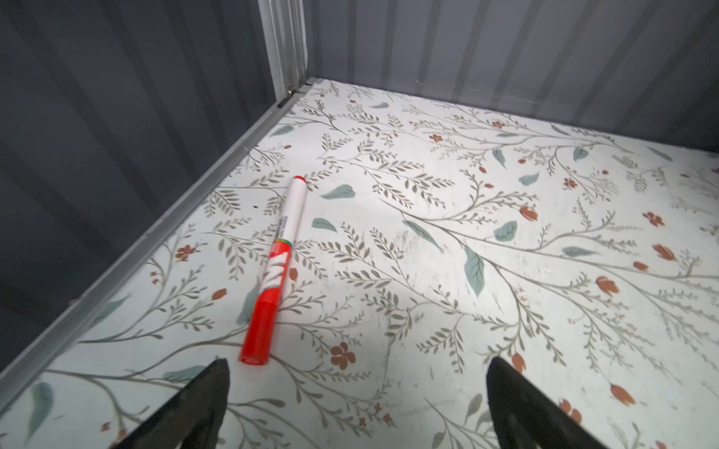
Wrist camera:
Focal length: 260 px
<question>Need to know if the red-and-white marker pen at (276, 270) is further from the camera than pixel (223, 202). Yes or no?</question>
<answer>no</answer>
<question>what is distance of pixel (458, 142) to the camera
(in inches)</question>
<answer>12.0</answer>
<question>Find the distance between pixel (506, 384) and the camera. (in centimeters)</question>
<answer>8.2</answer>
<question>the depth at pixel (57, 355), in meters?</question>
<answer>0.148</answer>
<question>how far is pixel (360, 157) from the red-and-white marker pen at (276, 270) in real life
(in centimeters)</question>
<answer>15.3</answer>
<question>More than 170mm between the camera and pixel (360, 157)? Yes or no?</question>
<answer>yes</answer>
